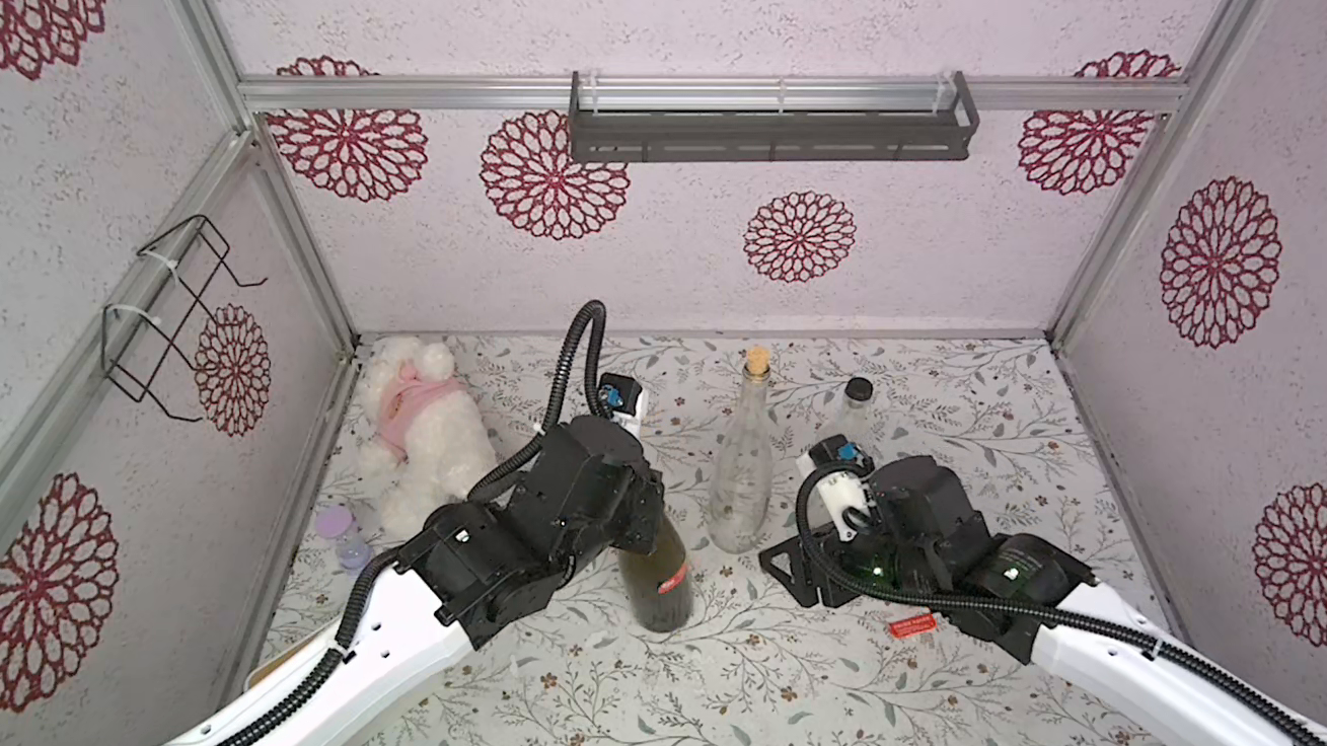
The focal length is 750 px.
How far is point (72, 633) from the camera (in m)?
0.713
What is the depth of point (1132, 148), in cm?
103.0
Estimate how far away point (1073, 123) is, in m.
1.007
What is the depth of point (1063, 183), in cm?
107.7
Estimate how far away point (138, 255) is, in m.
0.794
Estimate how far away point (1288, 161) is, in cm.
82.2
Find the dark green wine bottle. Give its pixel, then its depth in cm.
(658, 586), 80.8 cm
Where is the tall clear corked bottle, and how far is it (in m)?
(733, 523), 1.022 m
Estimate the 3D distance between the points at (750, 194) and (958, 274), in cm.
37.4
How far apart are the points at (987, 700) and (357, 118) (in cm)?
106.3
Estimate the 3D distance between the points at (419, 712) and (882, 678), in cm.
53.6
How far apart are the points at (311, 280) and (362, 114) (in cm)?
29.0
